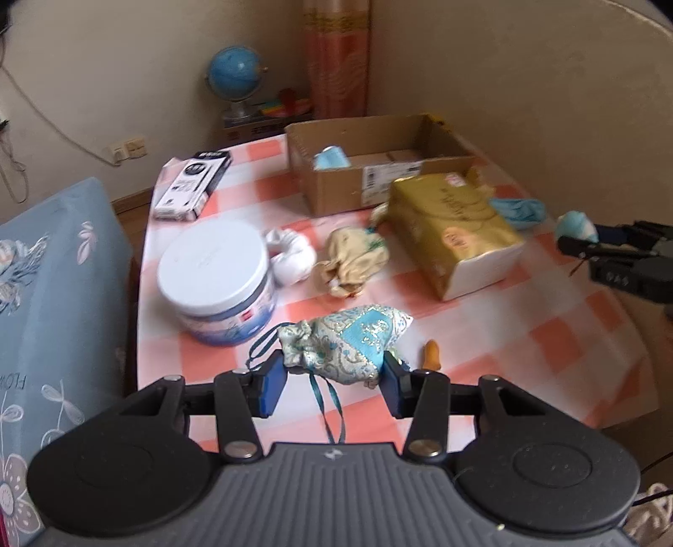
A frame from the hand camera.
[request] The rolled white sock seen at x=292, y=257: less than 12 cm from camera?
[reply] no
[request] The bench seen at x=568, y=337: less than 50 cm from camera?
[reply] yes
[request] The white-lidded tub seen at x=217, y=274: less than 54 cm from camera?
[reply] yes
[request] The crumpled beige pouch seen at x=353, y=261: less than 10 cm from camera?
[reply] no
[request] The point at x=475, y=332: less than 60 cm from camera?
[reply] yes
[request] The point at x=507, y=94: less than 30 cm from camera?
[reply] no
